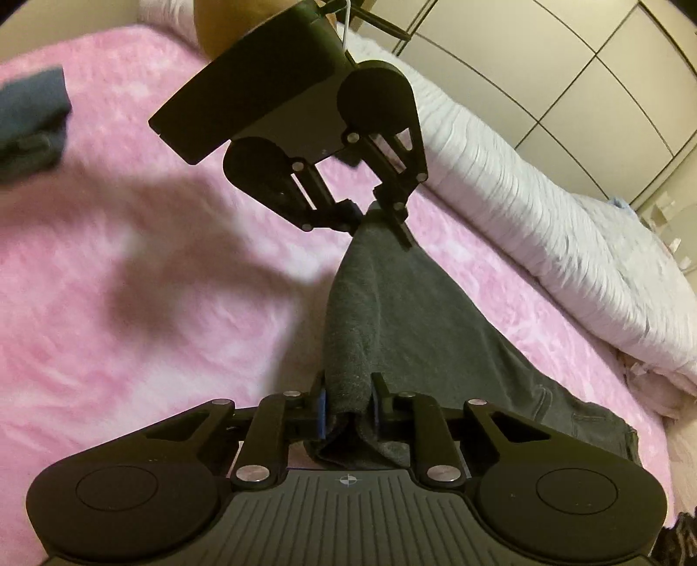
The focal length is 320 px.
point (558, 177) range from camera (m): 1.54
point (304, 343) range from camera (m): 0.27
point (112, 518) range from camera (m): 0.04
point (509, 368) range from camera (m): 0.31
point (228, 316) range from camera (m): 0.25
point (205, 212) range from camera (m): 0.29
